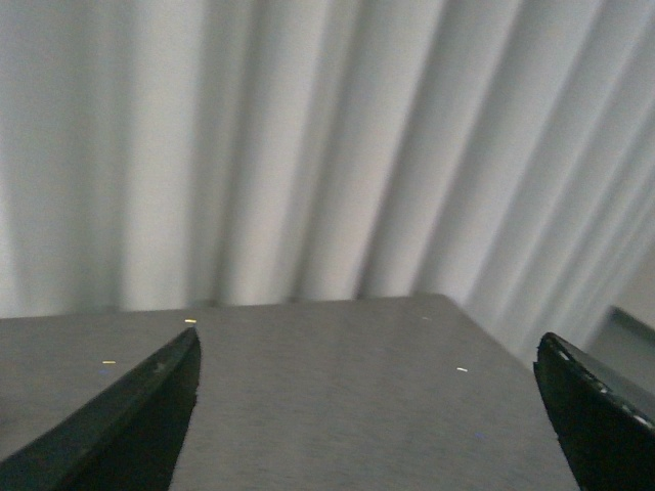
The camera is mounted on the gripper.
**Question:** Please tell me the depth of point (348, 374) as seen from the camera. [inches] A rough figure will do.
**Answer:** 24 in

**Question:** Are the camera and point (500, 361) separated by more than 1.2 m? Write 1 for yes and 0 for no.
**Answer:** 0

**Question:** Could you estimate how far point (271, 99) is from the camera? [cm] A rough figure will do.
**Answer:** 56 cm

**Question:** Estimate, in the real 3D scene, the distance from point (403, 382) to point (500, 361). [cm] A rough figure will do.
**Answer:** 22 cm

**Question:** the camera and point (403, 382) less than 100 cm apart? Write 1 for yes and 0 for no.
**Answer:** 1

